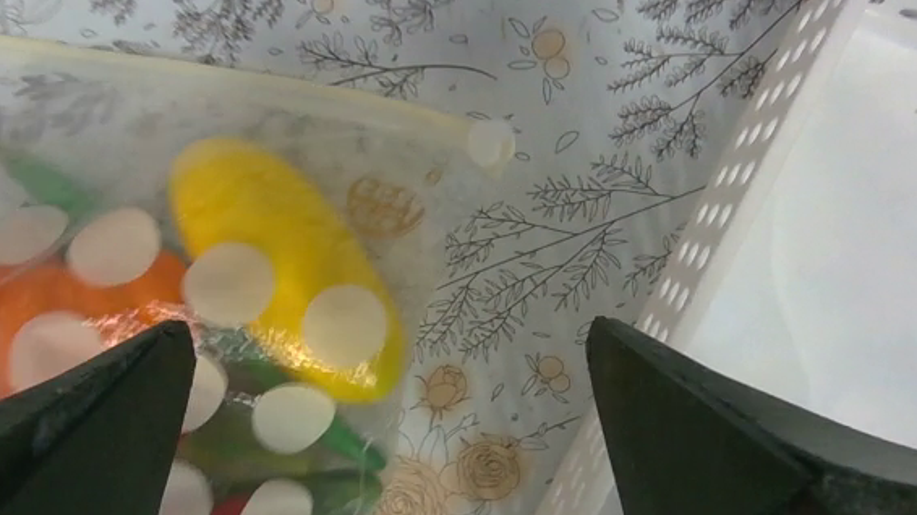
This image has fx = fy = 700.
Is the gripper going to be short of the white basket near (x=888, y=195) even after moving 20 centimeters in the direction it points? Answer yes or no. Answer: no
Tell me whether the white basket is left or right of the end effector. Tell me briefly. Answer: For the white basket, it's right.
